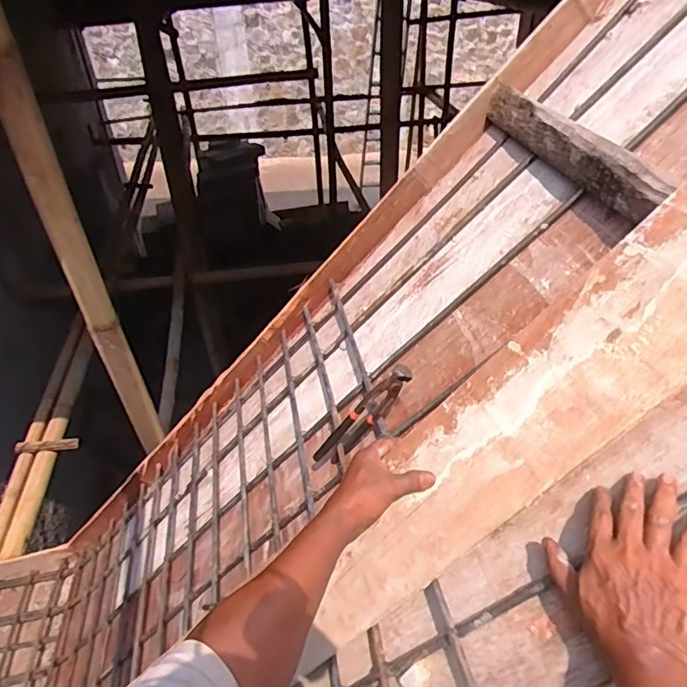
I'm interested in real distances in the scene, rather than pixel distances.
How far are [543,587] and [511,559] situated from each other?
0.157ft

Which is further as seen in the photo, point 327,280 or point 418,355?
point 327,280

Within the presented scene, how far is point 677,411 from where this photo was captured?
19.43 inches

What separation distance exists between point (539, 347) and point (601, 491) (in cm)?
15.3

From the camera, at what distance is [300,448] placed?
2.998 feet

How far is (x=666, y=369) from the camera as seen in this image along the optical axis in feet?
1.489

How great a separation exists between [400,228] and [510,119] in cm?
27.6

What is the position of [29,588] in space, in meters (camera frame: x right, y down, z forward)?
(-0.963, 0.751, 1.565)

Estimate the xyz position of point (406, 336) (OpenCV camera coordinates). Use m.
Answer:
(0.105, -0.012, 0.849)

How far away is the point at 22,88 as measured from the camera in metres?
1.028

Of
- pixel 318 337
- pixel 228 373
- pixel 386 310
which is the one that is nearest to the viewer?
pixel 386 310

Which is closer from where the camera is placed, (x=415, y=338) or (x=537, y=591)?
(x=537, y=591)

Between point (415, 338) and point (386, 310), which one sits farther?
point (386, 310)

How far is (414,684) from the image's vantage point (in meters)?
0.556

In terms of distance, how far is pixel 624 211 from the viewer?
0.617m

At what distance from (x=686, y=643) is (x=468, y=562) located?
0.226 meters

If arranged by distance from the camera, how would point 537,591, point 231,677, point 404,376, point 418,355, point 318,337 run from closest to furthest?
point 231,677 < point 537,591 < point 404,376 < point 418,355 < point 318,337

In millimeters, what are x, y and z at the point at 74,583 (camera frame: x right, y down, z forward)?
(-808, 721, 1535)

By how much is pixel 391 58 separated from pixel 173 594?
197.0 centimetres

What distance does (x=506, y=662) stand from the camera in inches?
19.69

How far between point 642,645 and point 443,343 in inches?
18.06

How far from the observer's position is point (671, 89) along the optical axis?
0.689 metres

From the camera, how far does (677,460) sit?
47.5 cm
